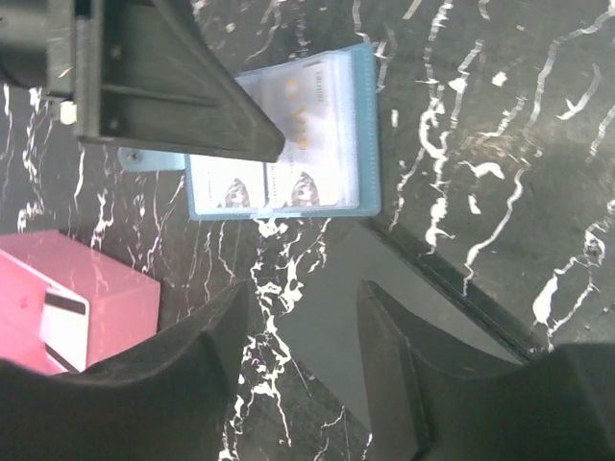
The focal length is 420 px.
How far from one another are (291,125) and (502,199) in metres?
0.133

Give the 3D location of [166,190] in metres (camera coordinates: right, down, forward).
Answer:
(-0.119, -0.034, 0.352)

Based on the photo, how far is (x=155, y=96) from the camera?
0.183m

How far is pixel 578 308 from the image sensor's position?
21.6cm

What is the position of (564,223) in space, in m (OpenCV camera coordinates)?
(0.133, -0.004, 0.214)

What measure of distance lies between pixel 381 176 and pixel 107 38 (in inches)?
6.38

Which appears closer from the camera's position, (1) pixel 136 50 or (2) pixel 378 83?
(1) pixel 136 50

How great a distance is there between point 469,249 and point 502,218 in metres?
0.025

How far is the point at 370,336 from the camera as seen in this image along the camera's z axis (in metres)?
0.120

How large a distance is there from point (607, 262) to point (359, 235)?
12.7 centimetres

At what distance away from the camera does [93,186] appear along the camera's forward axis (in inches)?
15.77

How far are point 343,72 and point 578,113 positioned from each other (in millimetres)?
126

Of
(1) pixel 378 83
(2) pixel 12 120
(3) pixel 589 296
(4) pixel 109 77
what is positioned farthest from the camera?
(2) pixel 12 120

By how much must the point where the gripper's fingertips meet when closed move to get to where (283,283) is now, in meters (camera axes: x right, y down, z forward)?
(-0.009, 0.020, 0.156)

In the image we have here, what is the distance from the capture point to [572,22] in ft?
0.666

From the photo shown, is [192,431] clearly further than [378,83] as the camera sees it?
No

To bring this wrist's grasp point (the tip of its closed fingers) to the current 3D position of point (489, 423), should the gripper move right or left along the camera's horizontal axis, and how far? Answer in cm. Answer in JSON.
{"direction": "right", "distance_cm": 3.0}

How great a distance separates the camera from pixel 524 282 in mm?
227

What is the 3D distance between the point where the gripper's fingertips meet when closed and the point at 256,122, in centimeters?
8.4

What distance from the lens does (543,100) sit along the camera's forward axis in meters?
0.213

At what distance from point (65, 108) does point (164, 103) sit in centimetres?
4.1

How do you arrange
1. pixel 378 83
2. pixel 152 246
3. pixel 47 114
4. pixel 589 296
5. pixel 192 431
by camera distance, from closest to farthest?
pixel 192 431
pixel 589 296
pixel 378 83
pixel 152 246
pixel 47 114

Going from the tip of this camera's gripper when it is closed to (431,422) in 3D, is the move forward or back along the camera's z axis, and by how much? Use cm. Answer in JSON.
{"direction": "back", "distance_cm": 8.6}

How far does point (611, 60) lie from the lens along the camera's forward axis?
197mm

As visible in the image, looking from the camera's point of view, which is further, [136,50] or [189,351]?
[136,50]

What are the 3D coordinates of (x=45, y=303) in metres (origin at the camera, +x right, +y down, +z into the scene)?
(-0.280, 0.079, 0.440)

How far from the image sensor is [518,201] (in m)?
0.224
